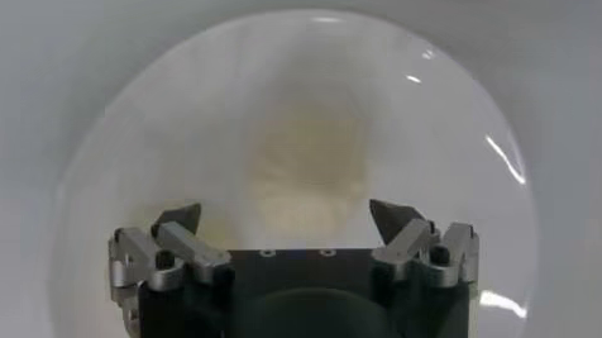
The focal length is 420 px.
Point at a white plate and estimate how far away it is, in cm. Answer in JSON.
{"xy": [329, 72], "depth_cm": 26.2}
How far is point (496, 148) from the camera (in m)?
0.279
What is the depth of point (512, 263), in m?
0.292
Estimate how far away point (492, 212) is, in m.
0.287
